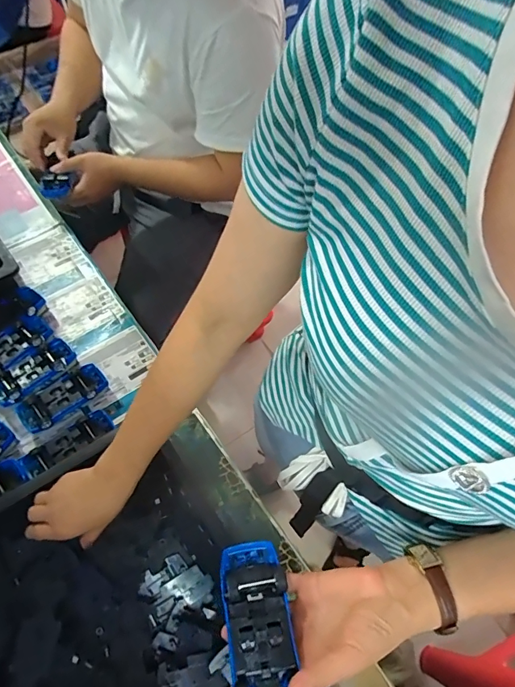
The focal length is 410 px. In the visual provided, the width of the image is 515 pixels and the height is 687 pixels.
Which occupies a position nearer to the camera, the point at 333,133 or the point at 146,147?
the point at 333,133

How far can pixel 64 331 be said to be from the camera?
2.287 feet

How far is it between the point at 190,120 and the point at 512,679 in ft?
4.115

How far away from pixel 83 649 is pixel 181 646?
0.115 metres

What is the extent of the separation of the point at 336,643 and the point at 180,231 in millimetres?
815

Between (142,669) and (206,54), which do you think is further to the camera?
(206,54)

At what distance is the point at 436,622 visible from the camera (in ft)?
0.974

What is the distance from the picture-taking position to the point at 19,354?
63.7 cm

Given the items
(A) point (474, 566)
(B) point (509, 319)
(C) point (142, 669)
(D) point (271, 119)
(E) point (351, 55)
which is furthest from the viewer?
(C) point (142, 669)

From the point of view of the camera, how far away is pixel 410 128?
8.16 inches

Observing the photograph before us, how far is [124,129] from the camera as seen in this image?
34.59 inches

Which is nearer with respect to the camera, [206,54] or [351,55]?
[351,55]

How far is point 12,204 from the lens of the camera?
0.837 meters

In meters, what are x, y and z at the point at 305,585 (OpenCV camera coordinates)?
(0.042, 0.212, 0.342)

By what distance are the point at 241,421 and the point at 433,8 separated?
1230 mm

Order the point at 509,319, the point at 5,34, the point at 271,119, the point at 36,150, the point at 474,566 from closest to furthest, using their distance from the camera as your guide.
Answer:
the point at 509,319, the point at 271,119, the point at 474,566, the point at 36,150, the point at 5,34

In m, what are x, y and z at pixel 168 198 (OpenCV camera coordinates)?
(-0.191, -0.305, 0.915)

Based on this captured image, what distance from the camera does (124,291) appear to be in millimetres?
916

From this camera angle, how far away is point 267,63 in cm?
68.9

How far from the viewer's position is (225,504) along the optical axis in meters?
0.567

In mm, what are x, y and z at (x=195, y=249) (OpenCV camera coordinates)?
(-138, -200, 924)

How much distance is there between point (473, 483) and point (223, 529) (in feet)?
1.341

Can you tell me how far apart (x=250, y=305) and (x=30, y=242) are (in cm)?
60.9
